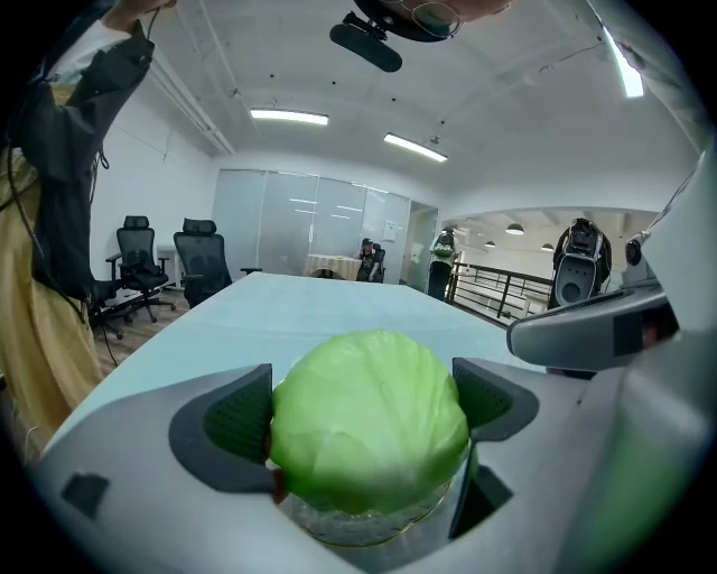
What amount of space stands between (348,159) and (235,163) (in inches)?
88.01

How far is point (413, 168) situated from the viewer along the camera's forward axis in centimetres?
339.0

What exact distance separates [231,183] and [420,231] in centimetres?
431.4

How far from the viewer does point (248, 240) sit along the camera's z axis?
9.188ft

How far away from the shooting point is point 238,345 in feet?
0.722

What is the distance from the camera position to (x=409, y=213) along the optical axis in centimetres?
365.8

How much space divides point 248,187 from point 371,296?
3.458 meters

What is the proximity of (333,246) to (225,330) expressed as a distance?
3232 millimetres

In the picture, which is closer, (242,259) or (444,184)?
(242,259)

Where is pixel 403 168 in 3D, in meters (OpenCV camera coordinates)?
(0.990, -2.662, 3.336)

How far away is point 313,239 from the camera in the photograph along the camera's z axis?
10.452ft

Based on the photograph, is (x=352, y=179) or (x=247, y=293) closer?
(x=247, y=293)

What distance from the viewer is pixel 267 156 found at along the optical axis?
2.526 m

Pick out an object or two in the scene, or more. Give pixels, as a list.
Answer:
- cabbage [369,422]
- dish [364,525]

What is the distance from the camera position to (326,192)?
3.045 m

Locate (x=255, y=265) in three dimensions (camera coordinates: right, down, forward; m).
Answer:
(-1.997, -0.402, 2.949)

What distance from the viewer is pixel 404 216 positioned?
3.644m
